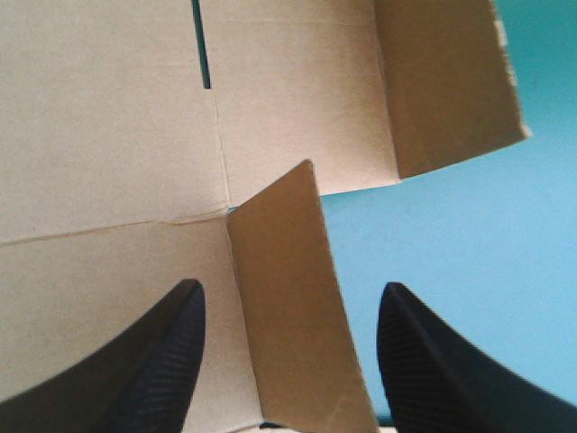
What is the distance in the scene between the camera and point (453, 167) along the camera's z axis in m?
0.278

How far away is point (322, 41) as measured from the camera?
0.840 ft

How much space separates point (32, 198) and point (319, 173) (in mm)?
138

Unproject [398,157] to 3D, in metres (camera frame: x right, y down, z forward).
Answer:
(0.066, -0.023, 0.268)

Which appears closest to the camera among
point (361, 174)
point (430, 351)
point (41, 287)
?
point (430, 351)

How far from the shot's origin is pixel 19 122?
0.639 ft

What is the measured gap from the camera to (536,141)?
0.306m

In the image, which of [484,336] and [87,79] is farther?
[484,336]

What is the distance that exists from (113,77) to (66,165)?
0.047m

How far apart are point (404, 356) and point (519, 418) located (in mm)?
37

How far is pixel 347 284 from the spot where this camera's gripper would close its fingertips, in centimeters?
12.5

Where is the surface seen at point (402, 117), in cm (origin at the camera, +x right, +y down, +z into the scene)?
(6.8, -4.6, 26.3)

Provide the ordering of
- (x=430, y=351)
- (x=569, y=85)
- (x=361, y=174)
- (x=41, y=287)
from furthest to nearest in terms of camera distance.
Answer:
(x=569, y=85) → (x=361, y=174) → (x=41, y=287) → (x=430, y=351)

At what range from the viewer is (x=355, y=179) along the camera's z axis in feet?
0.827

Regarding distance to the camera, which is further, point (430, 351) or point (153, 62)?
point (153, 62)

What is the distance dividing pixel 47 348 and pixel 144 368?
139 millimetres

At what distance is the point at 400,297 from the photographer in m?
0.108

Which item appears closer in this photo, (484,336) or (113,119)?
(113,119)

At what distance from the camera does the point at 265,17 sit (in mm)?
245

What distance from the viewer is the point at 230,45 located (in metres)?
0.235

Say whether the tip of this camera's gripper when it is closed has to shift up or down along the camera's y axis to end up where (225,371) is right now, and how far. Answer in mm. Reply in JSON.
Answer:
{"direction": "down", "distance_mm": 52}

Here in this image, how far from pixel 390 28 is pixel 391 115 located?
0.050 metres

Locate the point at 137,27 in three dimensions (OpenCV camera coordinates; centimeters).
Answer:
(-7.3, -8.2, 21.9)

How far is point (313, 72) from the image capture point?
0.251 metres

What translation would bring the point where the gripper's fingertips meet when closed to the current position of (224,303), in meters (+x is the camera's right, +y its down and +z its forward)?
(-0.032, 0.020, 0.094)

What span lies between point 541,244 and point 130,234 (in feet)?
0.843

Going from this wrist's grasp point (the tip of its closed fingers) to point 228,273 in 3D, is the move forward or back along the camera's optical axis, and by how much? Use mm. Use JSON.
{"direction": "forward", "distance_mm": 97}
